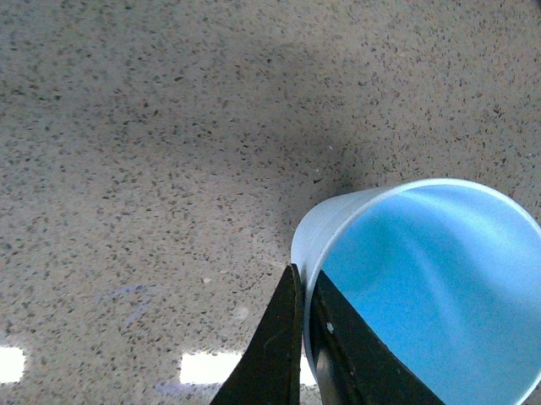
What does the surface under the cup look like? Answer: It is a grey-brown surface covered in pale and dark speckles.
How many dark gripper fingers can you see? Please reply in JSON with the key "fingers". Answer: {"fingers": 2}
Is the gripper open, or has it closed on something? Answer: The gripper is closed on the rim of the cup.
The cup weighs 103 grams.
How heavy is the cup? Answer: The cup weighs 103 grams.
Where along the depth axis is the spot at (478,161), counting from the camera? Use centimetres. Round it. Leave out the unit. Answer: 21
